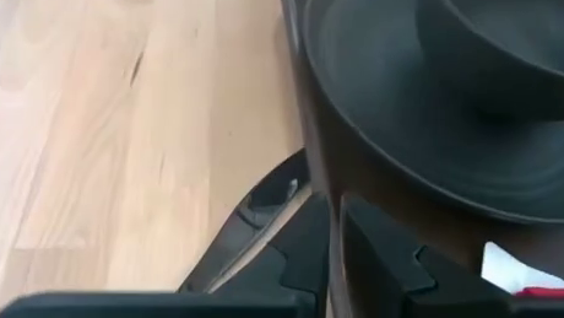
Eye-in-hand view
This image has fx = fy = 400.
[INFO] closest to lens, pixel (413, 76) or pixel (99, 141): pixel (99, 141)
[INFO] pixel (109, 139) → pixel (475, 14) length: 26 cm
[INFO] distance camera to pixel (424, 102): 27 cm
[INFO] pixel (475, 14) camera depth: 28 cm
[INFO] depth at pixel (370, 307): 8 cm
